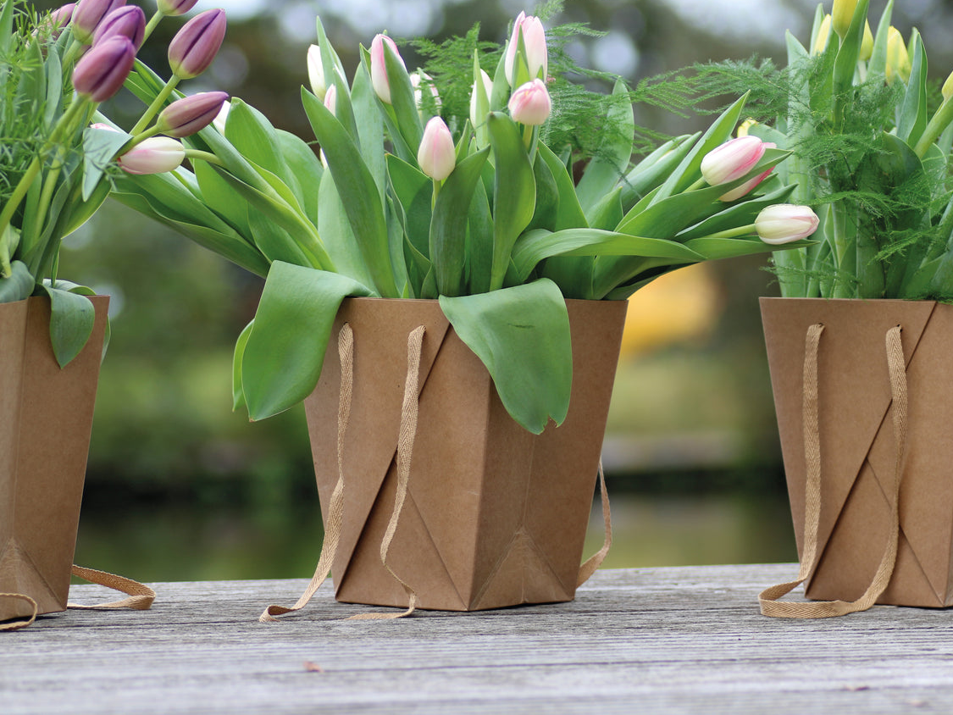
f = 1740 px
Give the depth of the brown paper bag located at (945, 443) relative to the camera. Roughly 111.4 centimeters
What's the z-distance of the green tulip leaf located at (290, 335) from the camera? Roughly 107.0 centimeters
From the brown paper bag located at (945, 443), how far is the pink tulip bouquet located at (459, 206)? Roughly 34.4 centimeters
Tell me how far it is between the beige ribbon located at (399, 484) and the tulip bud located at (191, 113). Roughly 25.8 centimeters
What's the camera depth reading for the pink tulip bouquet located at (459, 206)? Roughly 106.2 centimeters
